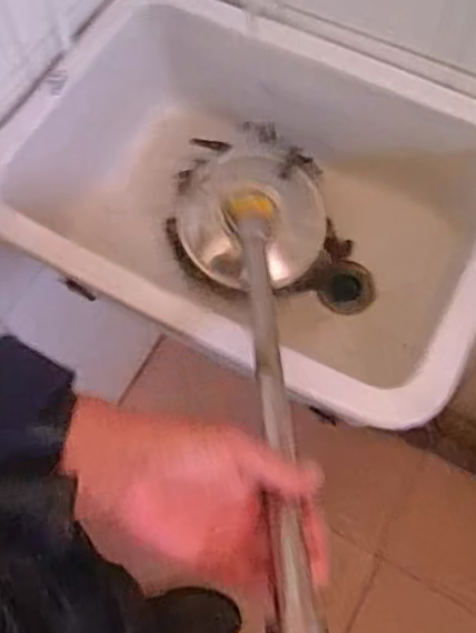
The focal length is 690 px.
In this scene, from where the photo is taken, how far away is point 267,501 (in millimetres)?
416

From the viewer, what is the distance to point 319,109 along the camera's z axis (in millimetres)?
793

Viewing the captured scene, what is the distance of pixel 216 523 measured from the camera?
413mm

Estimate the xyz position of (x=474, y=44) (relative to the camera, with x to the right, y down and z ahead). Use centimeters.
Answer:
(23.1, -26.7, 64.9)

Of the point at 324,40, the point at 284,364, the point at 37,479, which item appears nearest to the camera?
the point at 37,479

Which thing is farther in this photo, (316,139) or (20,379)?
(316,139)

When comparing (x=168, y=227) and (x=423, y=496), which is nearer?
(x=168, y=227)

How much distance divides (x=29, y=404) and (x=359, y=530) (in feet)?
3.730

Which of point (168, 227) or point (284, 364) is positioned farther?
point (168, 227)

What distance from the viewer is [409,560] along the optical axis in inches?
53.19

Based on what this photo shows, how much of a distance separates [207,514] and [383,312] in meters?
0.493

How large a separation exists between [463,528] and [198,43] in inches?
40.50

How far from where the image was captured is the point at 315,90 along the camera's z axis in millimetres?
773

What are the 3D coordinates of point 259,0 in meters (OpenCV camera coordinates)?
(0.024, -0.349, 0.726)

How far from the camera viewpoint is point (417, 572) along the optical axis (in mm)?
1341

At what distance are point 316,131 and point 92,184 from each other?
302 millimetres

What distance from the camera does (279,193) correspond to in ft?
2.522

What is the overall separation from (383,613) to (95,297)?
0.871 metres

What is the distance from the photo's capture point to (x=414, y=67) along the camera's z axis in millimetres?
695

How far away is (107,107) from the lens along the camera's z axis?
0.845 m

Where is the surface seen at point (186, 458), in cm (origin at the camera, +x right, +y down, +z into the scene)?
(-2.9, 7.9, 39.8)

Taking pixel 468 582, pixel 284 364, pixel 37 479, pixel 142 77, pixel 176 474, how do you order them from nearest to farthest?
pixel 37 479 < pixel 176 474 < pixel 284 364 < pixel 142 77 < pixel 468 582

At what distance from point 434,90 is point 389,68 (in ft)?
0.173
